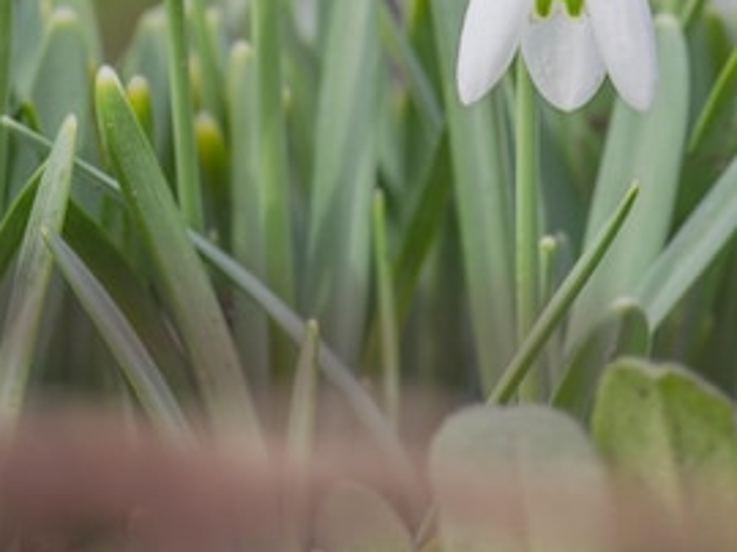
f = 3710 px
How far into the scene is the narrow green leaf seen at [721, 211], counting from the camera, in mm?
341 millimeters
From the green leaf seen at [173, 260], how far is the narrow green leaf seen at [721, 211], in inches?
2.0 inches
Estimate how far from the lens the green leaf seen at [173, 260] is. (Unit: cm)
32.8 centimeters
